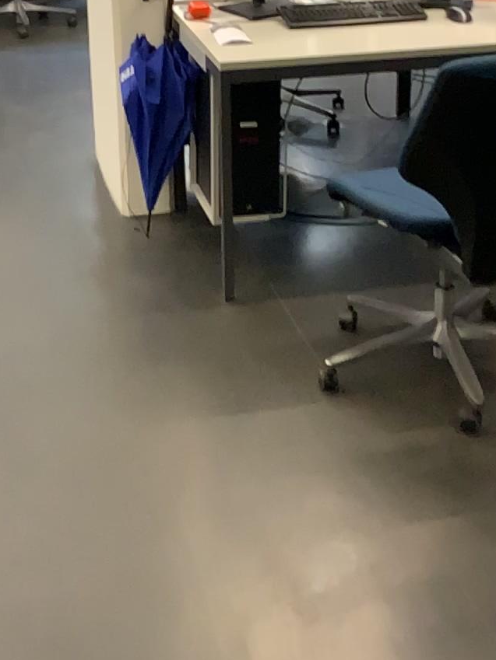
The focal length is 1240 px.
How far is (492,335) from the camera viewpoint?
343cm

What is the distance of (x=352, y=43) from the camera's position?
3477mm

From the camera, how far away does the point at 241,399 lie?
317 cm

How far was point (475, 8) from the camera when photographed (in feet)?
12.6

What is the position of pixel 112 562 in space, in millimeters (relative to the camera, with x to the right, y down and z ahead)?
(-268, 457, 2562)

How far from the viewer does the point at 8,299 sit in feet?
12.1

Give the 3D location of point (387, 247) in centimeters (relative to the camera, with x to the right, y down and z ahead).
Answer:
(44, -26, 392)

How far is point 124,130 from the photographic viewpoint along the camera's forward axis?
13.5 ft

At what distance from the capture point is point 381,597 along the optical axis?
245 centimetres

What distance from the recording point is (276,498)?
2759 mm

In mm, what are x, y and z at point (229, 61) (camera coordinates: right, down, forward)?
(-52, -764, 3469)

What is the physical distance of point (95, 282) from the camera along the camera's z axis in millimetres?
3805
